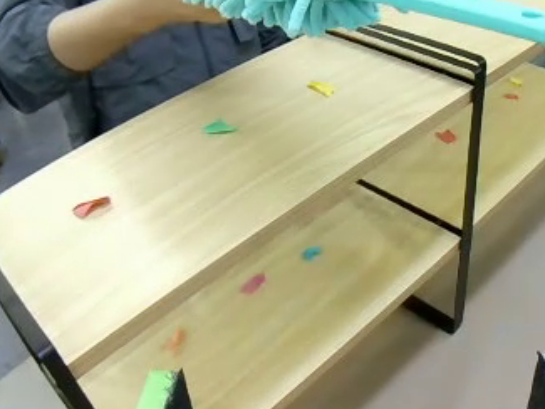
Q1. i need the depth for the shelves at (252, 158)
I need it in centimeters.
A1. Roughly 45.1 cm

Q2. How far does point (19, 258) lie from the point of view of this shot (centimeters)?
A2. Roughly 39.4 cm

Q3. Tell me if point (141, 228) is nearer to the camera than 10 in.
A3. Nope

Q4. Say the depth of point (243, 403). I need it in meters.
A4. Roughly 0.496 m

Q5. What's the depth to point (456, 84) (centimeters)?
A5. Roughly 50.6 cm

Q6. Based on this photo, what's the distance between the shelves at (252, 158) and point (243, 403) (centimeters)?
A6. Roughly 20.6 cm

